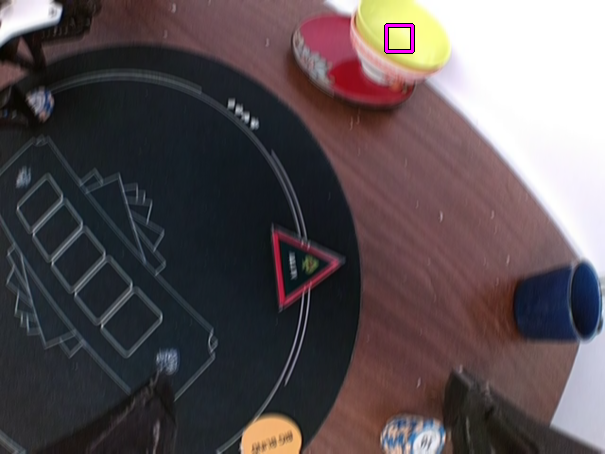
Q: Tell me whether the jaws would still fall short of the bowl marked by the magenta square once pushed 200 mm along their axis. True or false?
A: true
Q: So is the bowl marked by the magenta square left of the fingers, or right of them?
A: right
